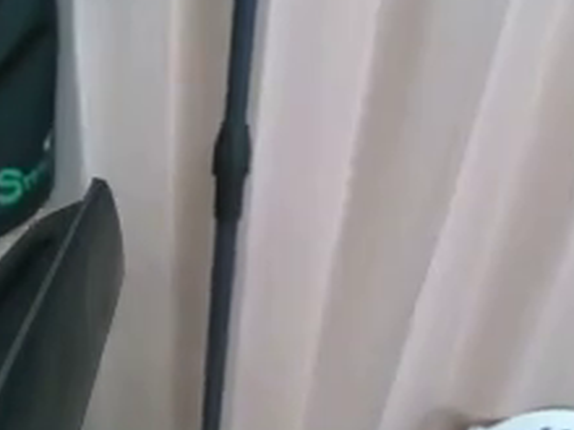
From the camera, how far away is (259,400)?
1213mm

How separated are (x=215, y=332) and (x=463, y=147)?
34.4 cm

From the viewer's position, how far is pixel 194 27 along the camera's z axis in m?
0.934

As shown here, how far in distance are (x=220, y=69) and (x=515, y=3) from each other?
321mm

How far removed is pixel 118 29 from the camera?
0.902 meters

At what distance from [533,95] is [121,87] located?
0.452 m

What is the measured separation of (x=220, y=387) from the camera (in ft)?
2.923

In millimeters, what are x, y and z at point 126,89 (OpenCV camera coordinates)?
(-171, -135, 948)

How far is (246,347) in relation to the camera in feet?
3.716

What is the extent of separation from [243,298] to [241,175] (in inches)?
13.95

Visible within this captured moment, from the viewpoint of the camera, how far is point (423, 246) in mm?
1031

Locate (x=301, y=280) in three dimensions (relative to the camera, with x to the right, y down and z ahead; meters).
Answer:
(0.022, 0.087, 1.122)

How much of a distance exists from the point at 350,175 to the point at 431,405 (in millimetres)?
398

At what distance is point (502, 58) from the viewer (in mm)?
883

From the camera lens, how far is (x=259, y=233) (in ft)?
3.345

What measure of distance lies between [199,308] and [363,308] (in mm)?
224

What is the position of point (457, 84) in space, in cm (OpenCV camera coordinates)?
(18.7, -14.1, 91.4)

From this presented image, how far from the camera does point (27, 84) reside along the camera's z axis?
897 mm
